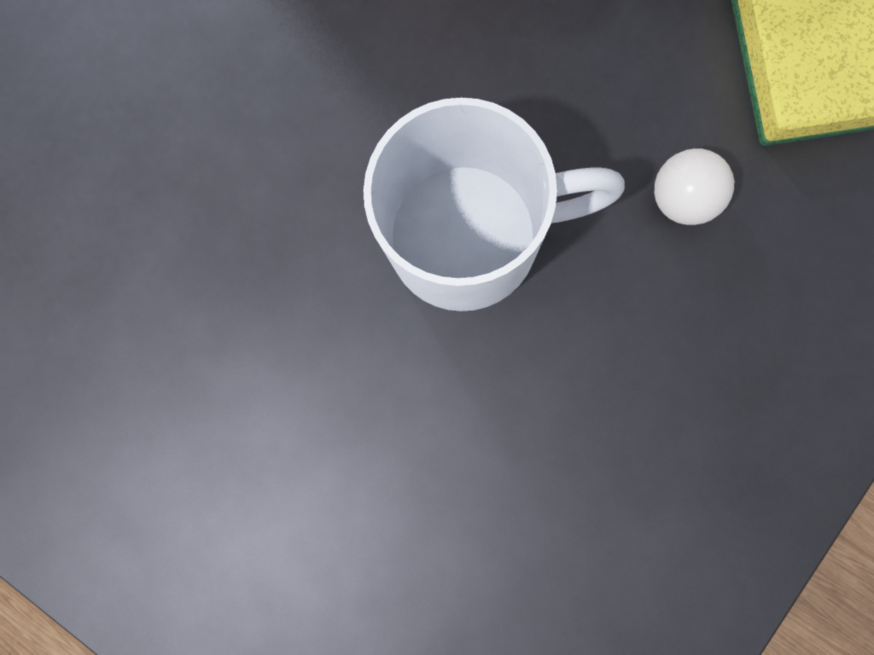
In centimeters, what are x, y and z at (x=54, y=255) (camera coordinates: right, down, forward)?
(-21.5, -4.1, 37.4)

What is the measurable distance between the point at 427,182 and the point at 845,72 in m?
0.22

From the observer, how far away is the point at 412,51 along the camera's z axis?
1.230ft

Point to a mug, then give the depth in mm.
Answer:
(470, 200), 360 mm

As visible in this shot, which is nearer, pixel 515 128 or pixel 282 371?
pixel 515 128

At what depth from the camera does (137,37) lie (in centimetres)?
38.5

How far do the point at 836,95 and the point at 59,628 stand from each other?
4.003ft

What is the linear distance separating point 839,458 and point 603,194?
18.3 centimetres

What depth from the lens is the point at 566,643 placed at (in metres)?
0.34

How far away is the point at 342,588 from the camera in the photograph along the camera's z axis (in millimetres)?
346

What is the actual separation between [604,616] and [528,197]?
0.22m

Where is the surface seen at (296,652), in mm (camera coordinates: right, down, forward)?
(-73, 168, 344)

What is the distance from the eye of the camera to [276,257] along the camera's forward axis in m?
0.37

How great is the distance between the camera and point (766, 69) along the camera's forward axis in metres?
0.34

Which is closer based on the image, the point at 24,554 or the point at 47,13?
the point at 24,554

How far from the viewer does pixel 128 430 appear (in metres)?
0.36

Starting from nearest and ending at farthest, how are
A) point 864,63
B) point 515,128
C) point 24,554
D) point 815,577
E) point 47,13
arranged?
point 515,128, point 864,63, point 24,554, point 47,13, point 815,577

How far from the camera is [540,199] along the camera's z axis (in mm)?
311
